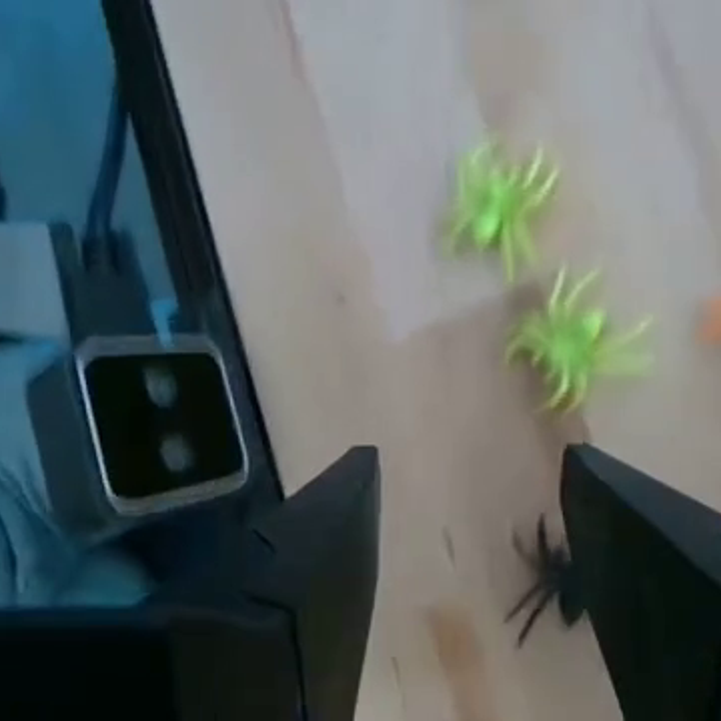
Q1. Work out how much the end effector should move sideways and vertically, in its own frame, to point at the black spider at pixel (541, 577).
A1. 0.019 meters right, 0.046 meters down

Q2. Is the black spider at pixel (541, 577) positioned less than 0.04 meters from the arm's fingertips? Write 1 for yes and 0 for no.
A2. 0

